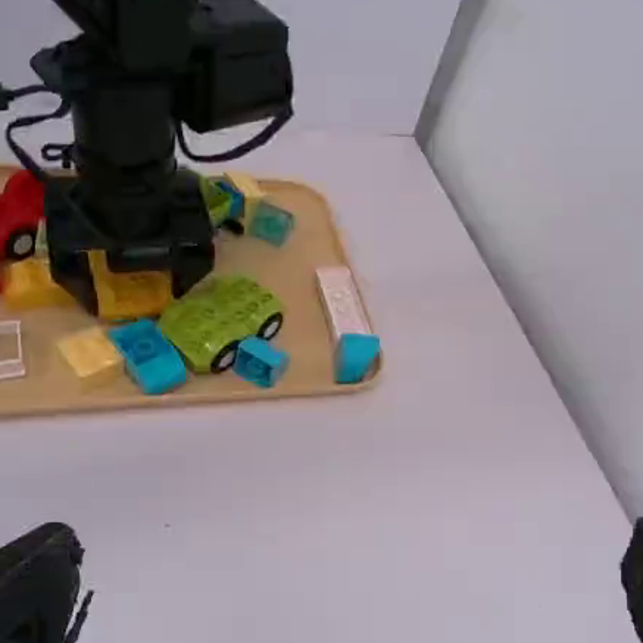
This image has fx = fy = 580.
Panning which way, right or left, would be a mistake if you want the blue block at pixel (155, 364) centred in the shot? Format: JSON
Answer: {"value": "right"}
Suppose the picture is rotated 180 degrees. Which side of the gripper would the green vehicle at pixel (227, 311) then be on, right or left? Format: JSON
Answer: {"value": "right"}
